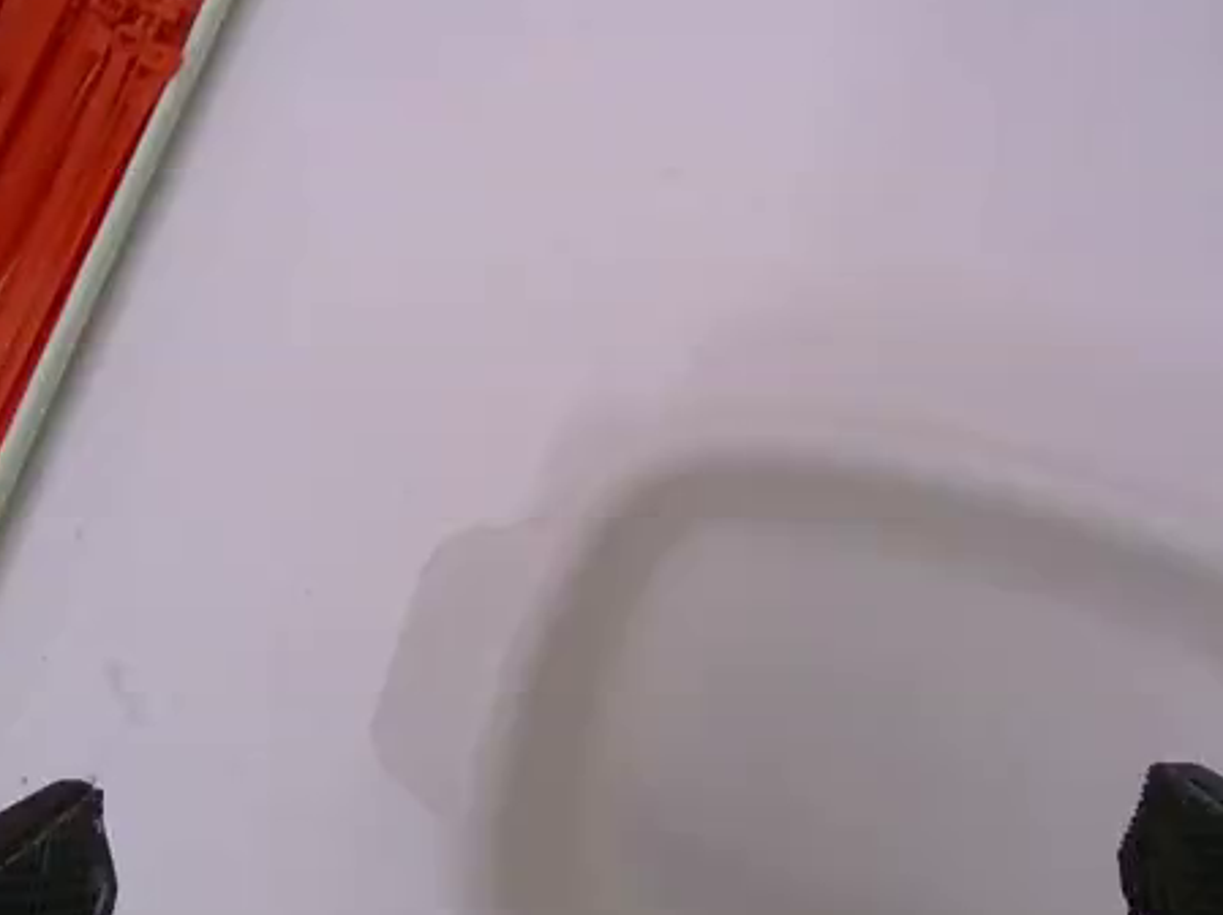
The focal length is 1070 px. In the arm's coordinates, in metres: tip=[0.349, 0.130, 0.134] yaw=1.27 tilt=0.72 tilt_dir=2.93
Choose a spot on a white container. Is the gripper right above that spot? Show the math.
White container: at (916, 731)
Spot straight below the gripper: (687, 769)
Offset right in the picture ≈ 0.054 m
Offset up in the picture ≈ 0.007 m
Picture right, in the arm's axes = (cos(yaw), sin(yaw)) = (cos(1.27), sin(1.27)) = (0.296, 0.955)
Picture up, in the arm's axes = (-sin(yaw), cos(yaw)) = (-0.955, 0.296)
Move = offset right × picture right + offset up × picture up = 0.054 × (0.296, 0.955) + 0.007 × (-0.955, 0.296) = (0.009, 0.054) m
Target = tip + move = (0.349, 0.130) + (0.009, 0.054) = (0.358, 0.184) m
Length of the move = √(0.009² + 0.054²) = 0.055 m
Lined up (within 0.02 m)? 0.055 ≥ 0.02, so no
